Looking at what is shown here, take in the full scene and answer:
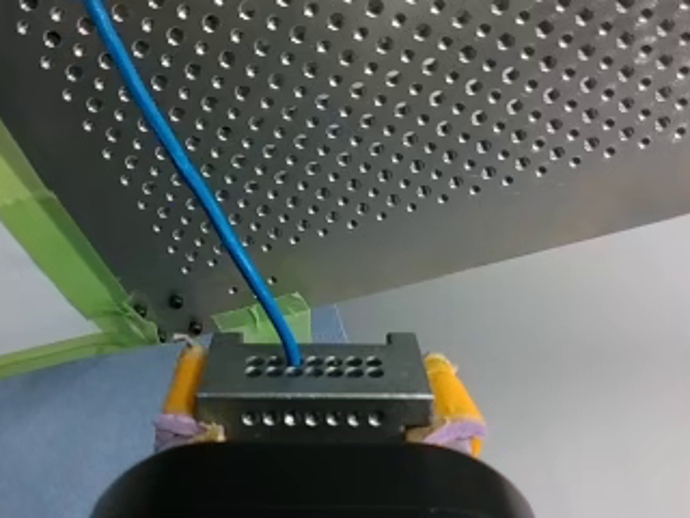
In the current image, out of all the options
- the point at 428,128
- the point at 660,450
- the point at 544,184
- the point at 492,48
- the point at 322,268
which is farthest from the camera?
the point at 660,450

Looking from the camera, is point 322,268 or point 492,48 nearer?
point 492,48

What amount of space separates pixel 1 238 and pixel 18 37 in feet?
0.478

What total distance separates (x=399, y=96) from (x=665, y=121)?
0.522 ft

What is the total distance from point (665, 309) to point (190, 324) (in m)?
0.631

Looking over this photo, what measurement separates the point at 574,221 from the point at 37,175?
13.42 inches

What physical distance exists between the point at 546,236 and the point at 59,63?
12.51 inches

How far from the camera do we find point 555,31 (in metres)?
0.349

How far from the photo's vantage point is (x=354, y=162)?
39.5 centimetres

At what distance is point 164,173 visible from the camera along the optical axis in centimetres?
39.0

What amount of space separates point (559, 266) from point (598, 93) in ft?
1.332

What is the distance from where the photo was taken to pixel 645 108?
387 mm

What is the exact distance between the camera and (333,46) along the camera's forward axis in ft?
1.130

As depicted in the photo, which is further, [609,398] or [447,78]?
[609,398]

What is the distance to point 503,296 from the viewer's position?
78.9cm

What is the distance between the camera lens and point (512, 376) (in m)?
0.823

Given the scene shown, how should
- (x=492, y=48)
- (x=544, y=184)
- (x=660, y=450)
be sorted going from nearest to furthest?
(x=492, y=48) → (x=544, y=184) → (x=660, y=450)

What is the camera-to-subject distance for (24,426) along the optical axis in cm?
61.7

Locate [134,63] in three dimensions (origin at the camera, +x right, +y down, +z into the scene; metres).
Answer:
(-0.111, -0.103, 0.342)

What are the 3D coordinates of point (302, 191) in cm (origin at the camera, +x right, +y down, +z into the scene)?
(-2.6, -4.3, 40.6)

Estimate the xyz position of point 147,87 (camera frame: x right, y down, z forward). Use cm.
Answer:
(-11.0, -9.5, 35.9)

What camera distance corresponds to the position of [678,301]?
0.849m

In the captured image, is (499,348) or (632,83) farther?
(499,348)
